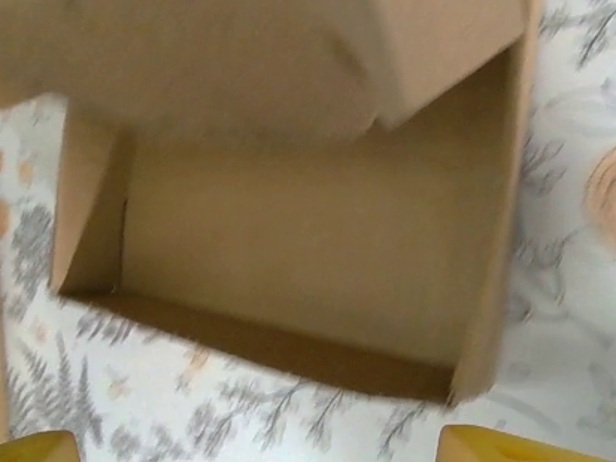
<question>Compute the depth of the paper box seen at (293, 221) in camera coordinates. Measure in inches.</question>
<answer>9.7</answer>
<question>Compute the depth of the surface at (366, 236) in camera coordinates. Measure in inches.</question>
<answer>9.0</answer>
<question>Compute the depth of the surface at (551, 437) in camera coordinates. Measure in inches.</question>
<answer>7.7</answer>
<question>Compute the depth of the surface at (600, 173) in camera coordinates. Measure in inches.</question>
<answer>7.7</answer>
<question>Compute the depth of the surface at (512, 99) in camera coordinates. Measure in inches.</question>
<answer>7.8</answer>
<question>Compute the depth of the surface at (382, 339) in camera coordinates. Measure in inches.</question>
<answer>8.8</answer>
